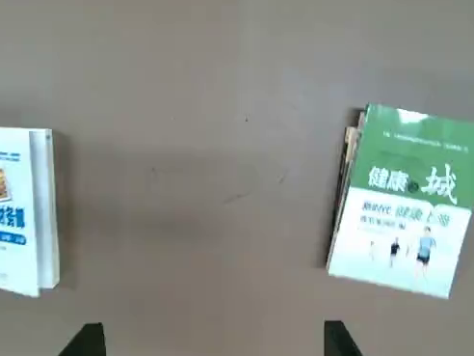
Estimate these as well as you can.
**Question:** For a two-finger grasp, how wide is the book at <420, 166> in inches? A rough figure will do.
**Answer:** 7 in

